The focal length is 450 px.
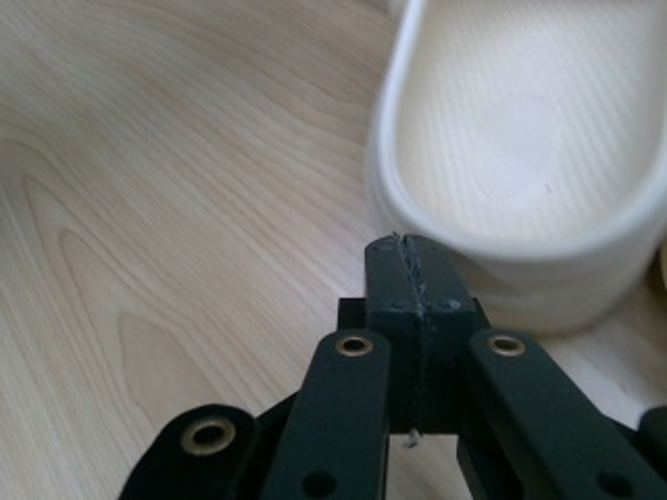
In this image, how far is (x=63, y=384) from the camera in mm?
165

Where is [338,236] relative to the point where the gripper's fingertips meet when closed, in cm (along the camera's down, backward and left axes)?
(-1.1, -5.8, 1.5)

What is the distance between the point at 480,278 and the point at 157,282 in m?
0.12

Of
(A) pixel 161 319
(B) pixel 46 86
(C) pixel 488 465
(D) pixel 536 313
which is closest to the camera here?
(C) pixel 488 465

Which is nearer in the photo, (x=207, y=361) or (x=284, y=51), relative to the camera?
(x=207, y=361)

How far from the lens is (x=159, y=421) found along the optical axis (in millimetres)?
149

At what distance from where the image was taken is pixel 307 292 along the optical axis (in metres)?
0.16

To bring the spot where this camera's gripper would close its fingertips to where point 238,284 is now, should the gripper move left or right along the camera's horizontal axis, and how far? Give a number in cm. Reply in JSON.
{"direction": "left", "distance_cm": 5.1}

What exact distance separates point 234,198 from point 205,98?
70mm

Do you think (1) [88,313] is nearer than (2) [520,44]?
No

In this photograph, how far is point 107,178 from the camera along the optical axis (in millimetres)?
216

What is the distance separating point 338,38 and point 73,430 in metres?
0.20

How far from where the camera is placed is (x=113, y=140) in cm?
22.9

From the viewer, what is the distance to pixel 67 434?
15.5 cm

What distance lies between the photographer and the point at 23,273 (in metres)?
0.20

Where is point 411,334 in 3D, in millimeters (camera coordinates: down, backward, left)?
(15, -78, -14)

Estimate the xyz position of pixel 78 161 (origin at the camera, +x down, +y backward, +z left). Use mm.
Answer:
(-43, -227, 122)

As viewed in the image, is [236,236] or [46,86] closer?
[236,236]

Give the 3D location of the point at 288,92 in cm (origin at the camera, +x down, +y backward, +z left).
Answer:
(-7.5, -21.8, 2.1)

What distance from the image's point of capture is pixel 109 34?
283 mm

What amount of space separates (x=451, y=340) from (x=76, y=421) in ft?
0.46

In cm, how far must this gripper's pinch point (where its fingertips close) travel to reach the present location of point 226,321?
7.7

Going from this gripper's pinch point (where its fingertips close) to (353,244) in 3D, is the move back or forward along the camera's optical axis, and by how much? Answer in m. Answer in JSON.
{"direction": "forward", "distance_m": 0.054}

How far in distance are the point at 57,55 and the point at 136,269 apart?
18.3 cm

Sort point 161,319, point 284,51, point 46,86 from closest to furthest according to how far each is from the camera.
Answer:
1. point 161,319
2. point 284,51
3. point 46,86

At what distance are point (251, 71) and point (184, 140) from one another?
0.05 metres

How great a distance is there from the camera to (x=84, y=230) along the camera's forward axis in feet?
0.66
